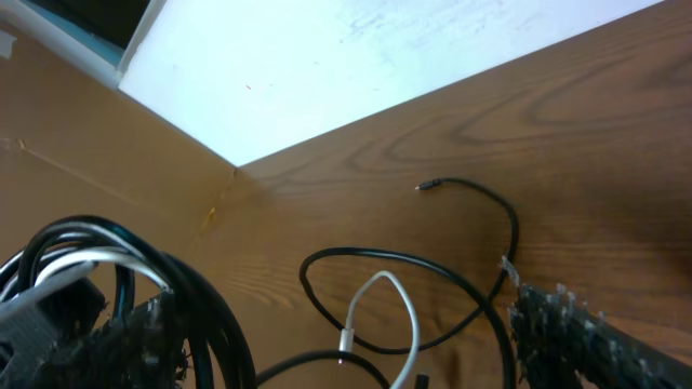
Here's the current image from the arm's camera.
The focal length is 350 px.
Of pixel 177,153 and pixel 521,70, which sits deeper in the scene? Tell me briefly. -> Pixel 177,153, by depth.
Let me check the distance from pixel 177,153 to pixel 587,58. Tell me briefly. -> About 87.8 cm.
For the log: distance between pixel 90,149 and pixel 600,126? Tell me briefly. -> ~92.8 cm
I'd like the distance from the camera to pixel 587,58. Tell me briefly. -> Approximately 36.7 cm.
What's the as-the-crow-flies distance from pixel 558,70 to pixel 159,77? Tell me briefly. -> About 73.4 cm apart.
